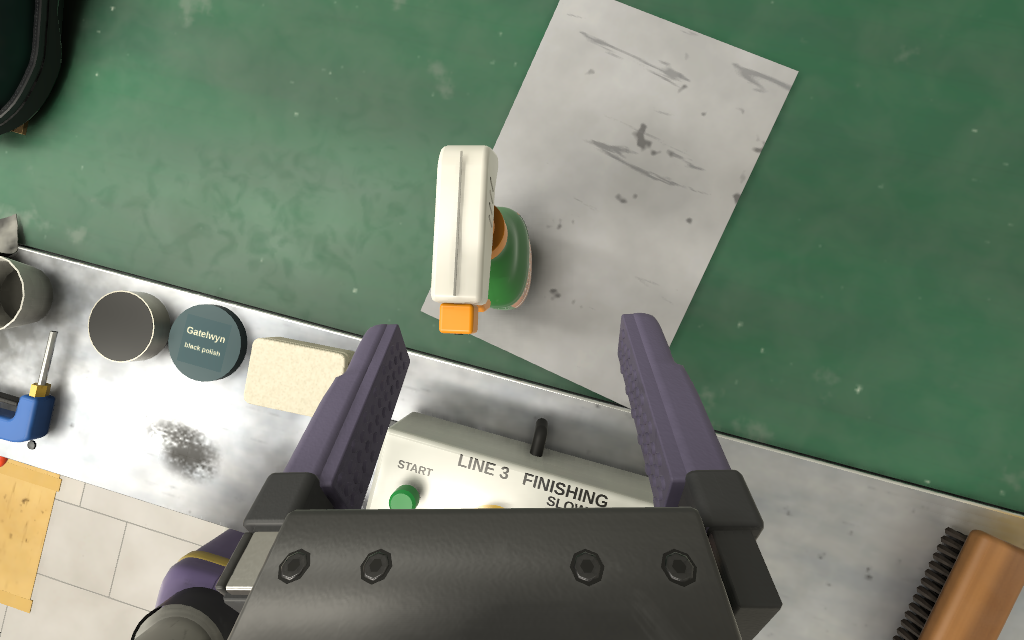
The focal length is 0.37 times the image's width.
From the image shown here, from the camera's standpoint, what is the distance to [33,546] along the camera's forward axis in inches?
54.15

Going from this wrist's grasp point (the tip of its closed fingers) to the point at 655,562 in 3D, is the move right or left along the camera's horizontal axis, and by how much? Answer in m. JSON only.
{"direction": "right", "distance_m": 0.021}

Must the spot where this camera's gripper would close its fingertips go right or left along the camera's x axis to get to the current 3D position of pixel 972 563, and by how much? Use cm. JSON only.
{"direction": "right", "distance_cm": 38.7}

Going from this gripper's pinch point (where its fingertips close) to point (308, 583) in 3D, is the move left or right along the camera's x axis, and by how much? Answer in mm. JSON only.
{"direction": "left", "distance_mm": 29}

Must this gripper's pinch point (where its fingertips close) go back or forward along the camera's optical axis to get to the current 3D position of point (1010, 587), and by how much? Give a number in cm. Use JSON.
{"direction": "forward", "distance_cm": 20.3}

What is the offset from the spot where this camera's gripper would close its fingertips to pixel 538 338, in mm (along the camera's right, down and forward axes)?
(27, 12, 272)

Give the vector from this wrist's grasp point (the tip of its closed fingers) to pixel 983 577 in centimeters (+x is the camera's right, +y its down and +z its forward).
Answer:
(39.3, 20.8, 20.5)

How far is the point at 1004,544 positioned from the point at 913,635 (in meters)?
0.113

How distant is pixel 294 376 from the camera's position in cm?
38.4

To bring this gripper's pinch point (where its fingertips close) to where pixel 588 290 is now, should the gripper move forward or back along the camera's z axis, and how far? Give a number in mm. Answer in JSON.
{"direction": "forward", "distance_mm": 268}

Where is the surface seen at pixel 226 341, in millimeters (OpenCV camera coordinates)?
(-293, 22, 414)

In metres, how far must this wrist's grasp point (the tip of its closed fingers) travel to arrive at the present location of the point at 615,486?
0.262

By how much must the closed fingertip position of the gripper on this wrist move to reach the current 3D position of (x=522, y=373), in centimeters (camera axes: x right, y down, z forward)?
(1.1, 4.8, 27.6)

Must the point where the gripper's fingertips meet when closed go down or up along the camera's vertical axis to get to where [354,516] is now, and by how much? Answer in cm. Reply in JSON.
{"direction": "down", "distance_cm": 2.7}

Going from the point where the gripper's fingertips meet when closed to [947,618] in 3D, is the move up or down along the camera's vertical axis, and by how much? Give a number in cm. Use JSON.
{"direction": "down", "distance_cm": 24.5}

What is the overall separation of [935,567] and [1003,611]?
0.141 ft

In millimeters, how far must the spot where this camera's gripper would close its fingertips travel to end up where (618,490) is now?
257

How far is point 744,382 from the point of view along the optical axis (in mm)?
389

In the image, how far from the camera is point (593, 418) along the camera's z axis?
394 mm

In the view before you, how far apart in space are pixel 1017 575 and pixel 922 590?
0.065m
